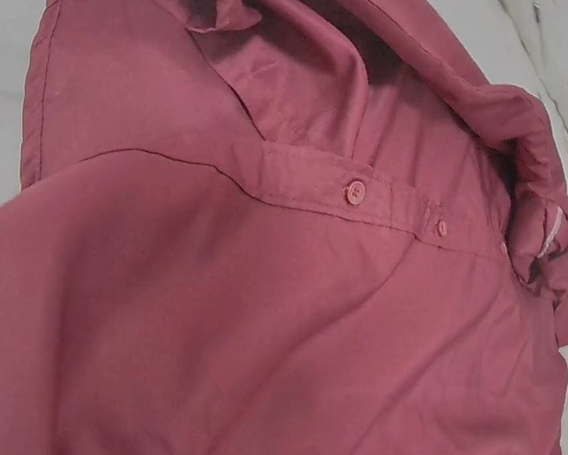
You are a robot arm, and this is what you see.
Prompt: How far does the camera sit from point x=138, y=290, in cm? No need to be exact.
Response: Approx. 11 centimeters

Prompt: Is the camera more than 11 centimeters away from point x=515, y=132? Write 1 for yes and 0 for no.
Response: 1

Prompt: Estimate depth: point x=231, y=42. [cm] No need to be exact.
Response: Approx. 16 centimeters

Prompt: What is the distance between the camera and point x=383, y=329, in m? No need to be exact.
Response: Approx. 0.19 meters

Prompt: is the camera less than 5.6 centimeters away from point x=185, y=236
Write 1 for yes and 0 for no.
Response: 0

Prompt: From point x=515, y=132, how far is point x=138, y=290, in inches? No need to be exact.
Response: Approx. 12 inches

